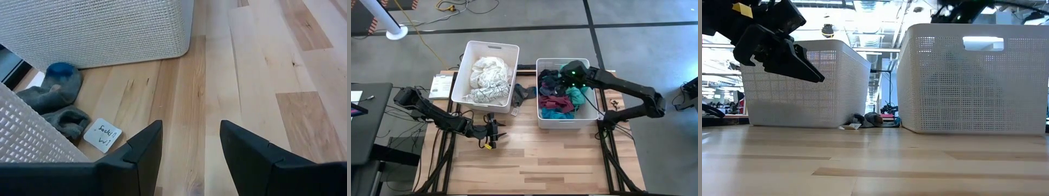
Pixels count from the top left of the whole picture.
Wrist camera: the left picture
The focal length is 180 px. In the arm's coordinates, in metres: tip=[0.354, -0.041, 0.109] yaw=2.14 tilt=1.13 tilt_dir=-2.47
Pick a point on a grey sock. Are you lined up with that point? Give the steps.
Grey sock: at (57, 103)
Spot straight below the gripper: (206, 184)
Error right in the image: about -0.214 m
Error up in the image: about 0.122 m
Image right, in the arm's axes = (cos(yaw), sin(yaw)) = (cos(2.14), sin(2.14)) = (-0.539, 0.842)
Image up, in the arm's axes = (-sin(yaw), cos(yaw)) = (-0.842, -0.539)
Move = error right * image right + error up * image up = -0.214 * (-0.539, 0.842) + 0.122 * (-0.842, -0.539) = (0.013, -0.246) m
Goal = tip + move = (0.354, -0.041) + (0.013, -0.246) = (0.367, -0.287) m
Length of the move = sqrt(0.013^2 + (-0.246)^2) = 0.246 m
Lined up (within 0.02 m)? 0.246 >= 0.02, so no
